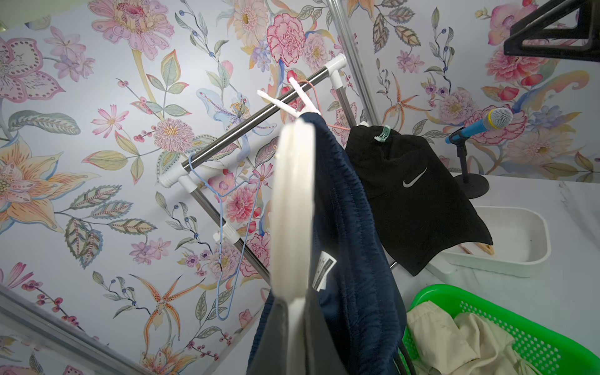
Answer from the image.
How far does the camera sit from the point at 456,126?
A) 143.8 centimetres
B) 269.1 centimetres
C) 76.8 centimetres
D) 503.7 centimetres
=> C) 76.8 centimetres
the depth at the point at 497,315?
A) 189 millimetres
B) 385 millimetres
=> B) 385 millimetres
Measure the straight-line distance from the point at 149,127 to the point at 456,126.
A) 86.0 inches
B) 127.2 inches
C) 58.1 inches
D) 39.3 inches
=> D) 39.3 inches
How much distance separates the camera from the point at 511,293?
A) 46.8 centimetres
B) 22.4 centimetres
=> A) 46.8 centimetres
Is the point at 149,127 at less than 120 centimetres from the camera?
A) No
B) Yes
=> B) Yes
